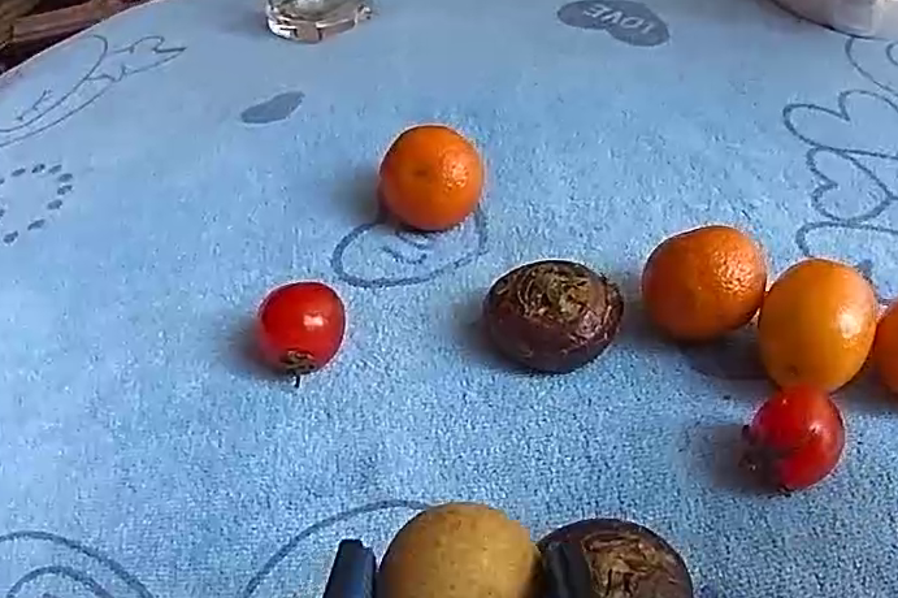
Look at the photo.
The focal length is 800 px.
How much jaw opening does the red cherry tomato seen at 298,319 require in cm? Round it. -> For the red cherry tomato seen at 298,319, the width is 3cm.
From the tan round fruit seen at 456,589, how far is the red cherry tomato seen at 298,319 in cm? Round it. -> The red cherry tomato seen at 298,319 lies at a distance from the tan round fruit seen at 456,589 of about 14cm.
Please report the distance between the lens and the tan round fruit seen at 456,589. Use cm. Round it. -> Seen from the camera, the tan round fruit seen at 456,589 lies at a depth of 11cm.
